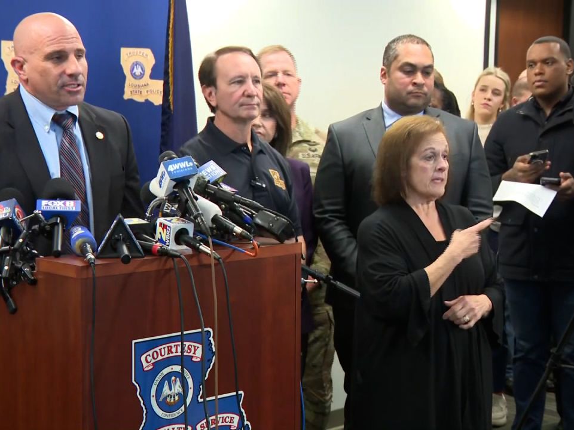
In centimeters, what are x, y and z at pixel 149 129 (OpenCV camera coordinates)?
(-59, -37, 315)

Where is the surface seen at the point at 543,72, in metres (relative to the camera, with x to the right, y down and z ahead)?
(1.19, -0.66, 3.41)

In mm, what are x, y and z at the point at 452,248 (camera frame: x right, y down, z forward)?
(515, 103, 2291)

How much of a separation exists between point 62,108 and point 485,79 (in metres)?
3.24

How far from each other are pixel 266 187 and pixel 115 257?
1.11 meters

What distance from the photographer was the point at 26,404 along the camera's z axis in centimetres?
154

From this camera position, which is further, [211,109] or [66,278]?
[211,109]

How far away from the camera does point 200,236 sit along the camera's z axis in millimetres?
1611

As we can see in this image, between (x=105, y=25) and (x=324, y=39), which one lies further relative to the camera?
(x=324, y=39)

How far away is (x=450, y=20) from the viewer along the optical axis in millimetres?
5571

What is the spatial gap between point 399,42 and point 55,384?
208 centimetres

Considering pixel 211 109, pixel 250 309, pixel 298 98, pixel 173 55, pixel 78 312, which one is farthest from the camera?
pixel 298 98

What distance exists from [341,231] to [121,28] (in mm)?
1229

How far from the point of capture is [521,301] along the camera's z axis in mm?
3345

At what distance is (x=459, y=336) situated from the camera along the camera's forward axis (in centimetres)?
231

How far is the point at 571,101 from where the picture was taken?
3.35 m

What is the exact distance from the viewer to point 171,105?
10.3 ft

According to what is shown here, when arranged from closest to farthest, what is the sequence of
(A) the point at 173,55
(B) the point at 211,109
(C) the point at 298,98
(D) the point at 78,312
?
(D) the point at 78,312 < (B) the point at 211,109 < (A) the point at 173,55 < (C) the point at 298,98

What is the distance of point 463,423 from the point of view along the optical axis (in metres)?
2.30

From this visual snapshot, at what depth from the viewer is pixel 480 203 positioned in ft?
9.41

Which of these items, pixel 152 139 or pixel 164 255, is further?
pixel 152 139

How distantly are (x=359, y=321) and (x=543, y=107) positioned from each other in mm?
1632

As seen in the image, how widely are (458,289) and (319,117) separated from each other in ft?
8.42
